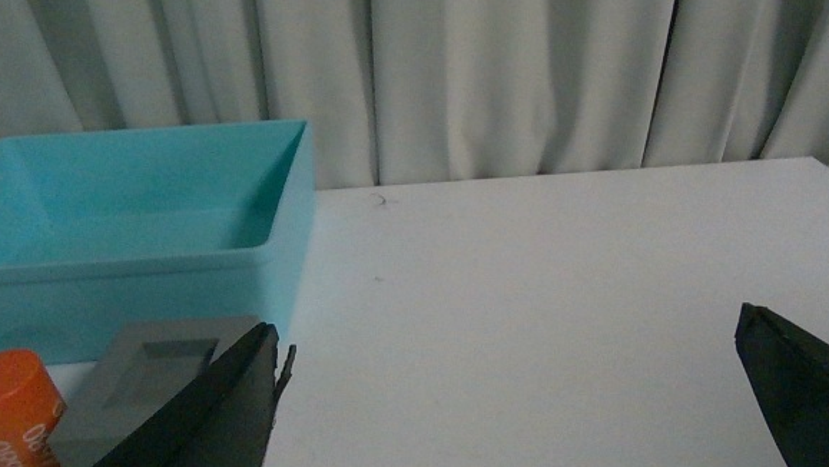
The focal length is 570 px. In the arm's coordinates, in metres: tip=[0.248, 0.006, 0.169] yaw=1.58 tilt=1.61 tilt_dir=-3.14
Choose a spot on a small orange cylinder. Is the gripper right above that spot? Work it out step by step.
Small orange cylinder: pixel (23, 407)
Where the gripper would land: below the image
Offset right in the image ~ -0.261 m
Offset up in the image ~ 0.161 m
Image right, in the arm's axes = (cos(yaw), sin(yaw)) = (cos(1.58), sin(1.58)) = (-0.009, 1.000)
Image up, in the arm's axes = (-sin(yaw), cos(yaw)) = (-1.000, -0.009)
Move = offset right * image right + offset up * image up = -0.261 * (-0.009, 1.000) + 0.161 * (-1.000, -0.009) = (-0.159, -0.262) m
Goal = tip + move = (0.248, 0.006) + (-0.159, -0.262) = (0.089, -0.256) m
Distance to move = sqrt((-0.159)**2 + (-0.262)**2) = 0.306 m
Lined up (within 0.02 m)? 0.306 >= 0.02, so no
